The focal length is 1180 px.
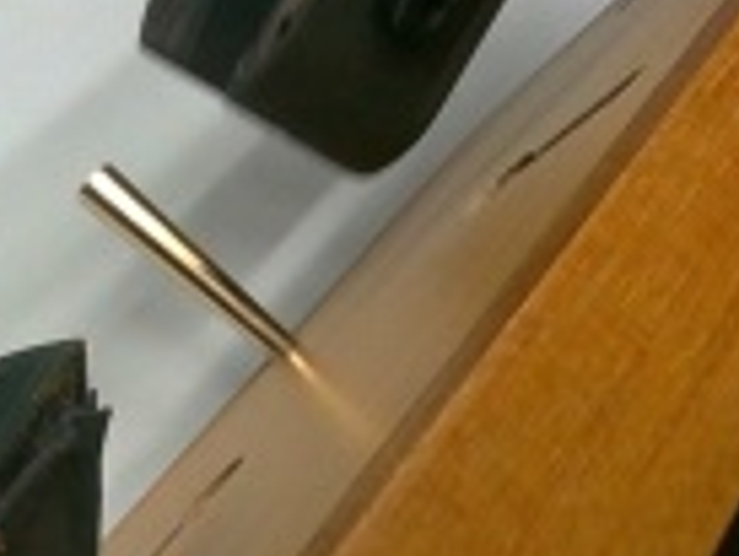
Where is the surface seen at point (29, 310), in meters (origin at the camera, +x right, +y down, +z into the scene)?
(-0.070, 0.007, 0.236)

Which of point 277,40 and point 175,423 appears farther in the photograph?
point 175,423

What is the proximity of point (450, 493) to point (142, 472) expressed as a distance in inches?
5.69

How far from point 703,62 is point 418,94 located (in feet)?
0.212

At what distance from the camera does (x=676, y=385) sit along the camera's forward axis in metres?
0.076

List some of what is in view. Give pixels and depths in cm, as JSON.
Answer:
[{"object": "wooden board", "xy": [552, 423], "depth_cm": 7.2}]

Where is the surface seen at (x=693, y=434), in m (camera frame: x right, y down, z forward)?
(0.020, 0.010, 0.075)

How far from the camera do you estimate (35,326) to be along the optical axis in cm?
23.3

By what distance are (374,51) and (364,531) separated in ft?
0.300

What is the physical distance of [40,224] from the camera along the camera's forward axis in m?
0.257

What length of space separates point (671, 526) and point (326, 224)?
0.593 ft

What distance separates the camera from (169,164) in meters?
0.270

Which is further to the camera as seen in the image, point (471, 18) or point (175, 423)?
point (175, 423)

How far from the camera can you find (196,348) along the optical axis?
0.736 feet

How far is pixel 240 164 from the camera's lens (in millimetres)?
267

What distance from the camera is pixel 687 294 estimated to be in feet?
0.260

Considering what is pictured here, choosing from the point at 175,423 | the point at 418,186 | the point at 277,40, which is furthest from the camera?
the point at 418,186

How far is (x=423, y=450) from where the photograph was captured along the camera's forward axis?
0.067 metres
